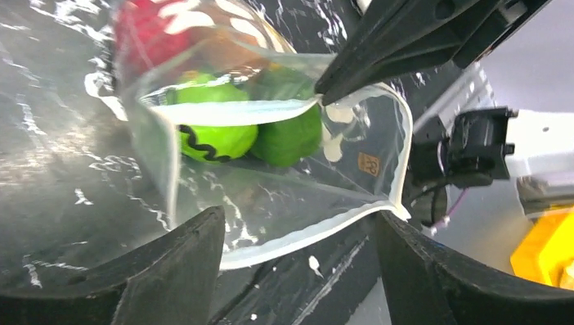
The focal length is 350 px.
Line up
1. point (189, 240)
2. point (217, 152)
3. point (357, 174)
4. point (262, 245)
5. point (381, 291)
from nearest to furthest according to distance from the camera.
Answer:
1. point (189, 240)
2. point (262, 245)
3. point (217, 152)
4. point (357, 174)
5. point (381, 291)

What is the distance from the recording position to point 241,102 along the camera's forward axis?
0.582 ft

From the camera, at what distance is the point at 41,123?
290mm

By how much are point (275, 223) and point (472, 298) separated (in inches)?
13.10

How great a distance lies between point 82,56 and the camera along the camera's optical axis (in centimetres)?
31.3

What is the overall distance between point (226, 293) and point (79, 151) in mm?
185

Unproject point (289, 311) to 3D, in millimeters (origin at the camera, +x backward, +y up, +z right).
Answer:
(-383, -163, 3)

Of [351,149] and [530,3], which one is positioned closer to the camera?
[530,3]

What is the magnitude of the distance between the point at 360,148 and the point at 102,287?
0.852ft

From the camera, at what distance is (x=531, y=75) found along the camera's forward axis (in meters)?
0.61

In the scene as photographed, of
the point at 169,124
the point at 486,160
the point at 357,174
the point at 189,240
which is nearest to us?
the point at 189,240

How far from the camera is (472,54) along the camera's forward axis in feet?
0.62

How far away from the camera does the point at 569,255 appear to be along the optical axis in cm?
74.4

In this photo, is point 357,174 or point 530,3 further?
point 357,174

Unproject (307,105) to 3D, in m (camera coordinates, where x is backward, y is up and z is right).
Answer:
(-0.199, 0.032, 0.011)

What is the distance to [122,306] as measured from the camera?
67 millimetres

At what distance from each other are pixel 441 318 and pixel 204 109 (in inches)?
4.98

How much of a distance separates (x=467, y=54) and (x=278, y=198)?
0.820 ft

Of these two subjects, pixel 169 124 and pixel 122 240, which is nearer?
pixel 169 124

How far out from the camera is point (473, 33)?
0.18 m

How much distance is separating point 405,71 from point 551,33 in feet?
1.73

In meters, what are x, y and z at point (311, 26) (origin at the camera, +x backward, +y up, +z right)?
(-0.458, 0.174, 0.033)

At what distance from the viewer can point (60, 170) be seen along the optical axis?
0.956 ft
